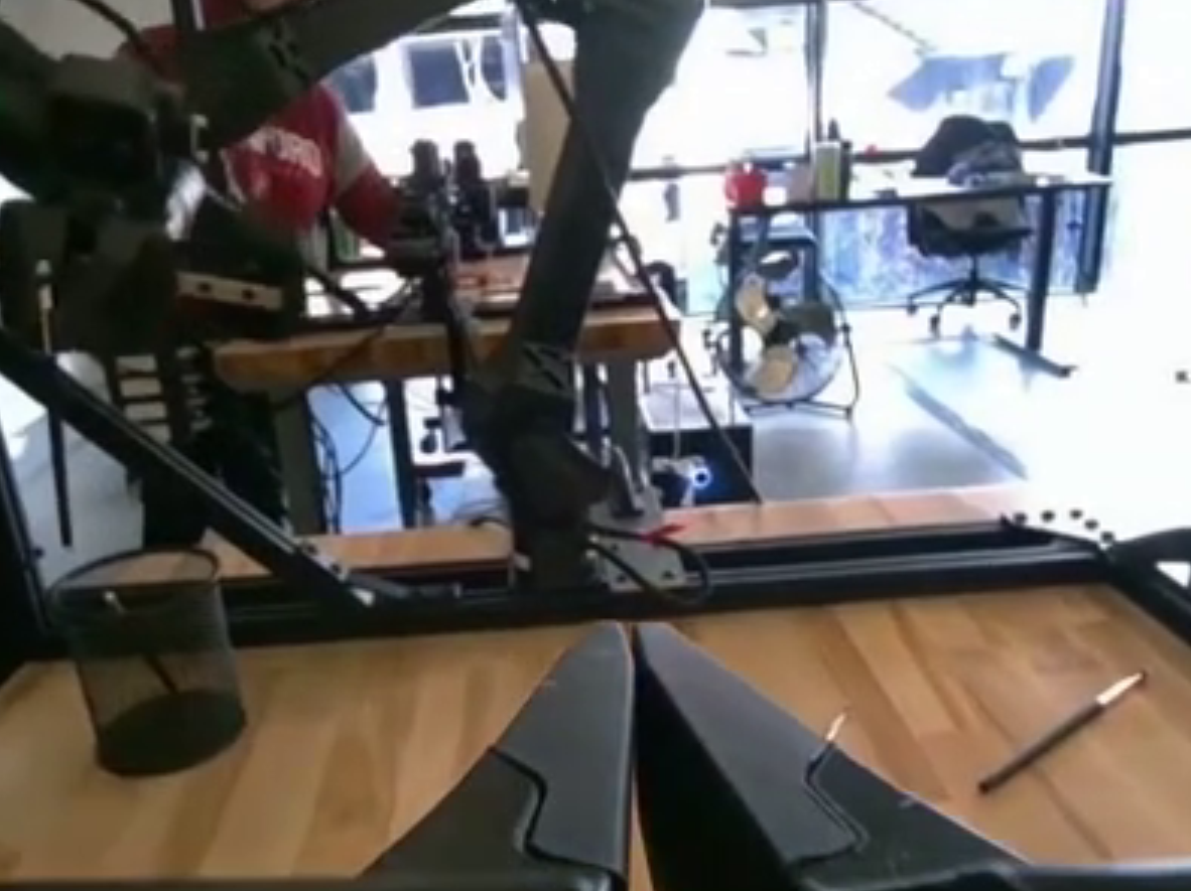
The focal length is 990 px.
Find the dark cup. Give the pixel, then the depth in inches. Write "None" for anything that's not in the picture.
[158, 662], 20.3 inches
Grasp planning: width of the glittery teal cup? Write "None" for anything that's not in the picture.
None
